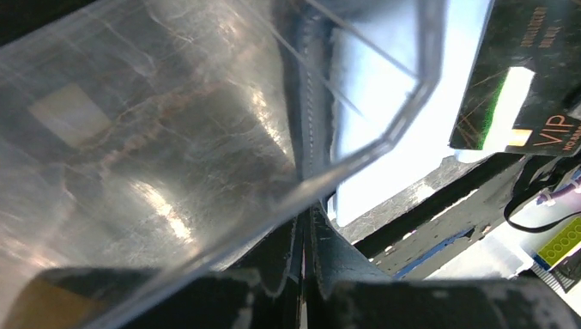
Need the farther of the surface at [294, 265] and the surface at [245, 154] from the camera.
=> The surface at [245, 154].
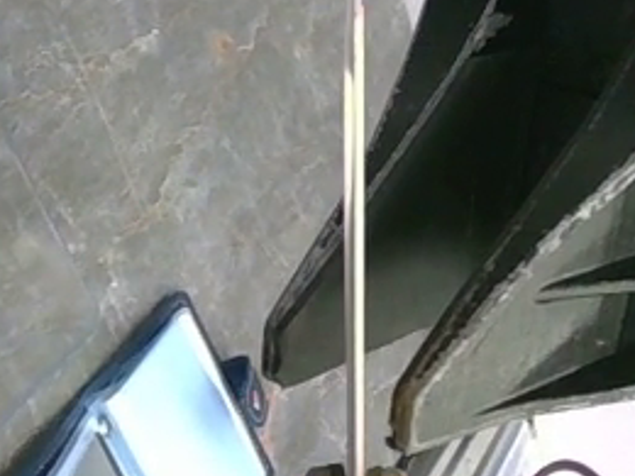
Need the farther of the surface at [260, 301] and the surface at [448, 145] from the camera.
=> The surface at [260, 301].
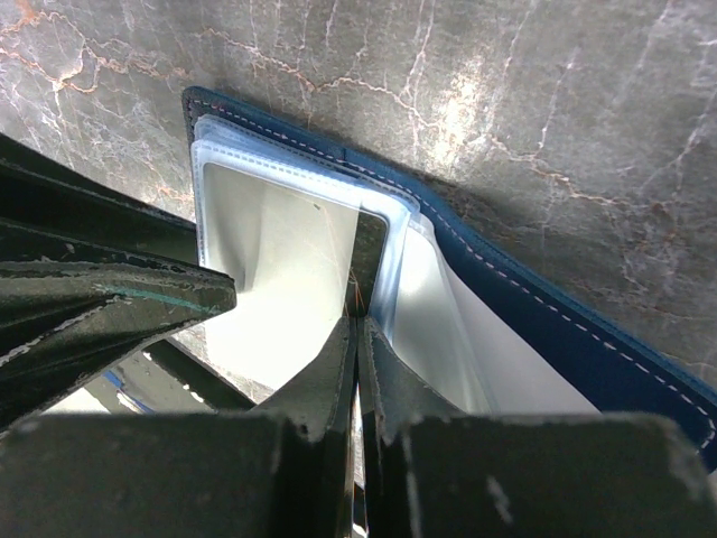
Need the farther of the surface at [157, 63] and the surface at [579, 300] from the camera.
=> The surface at [157, 63].
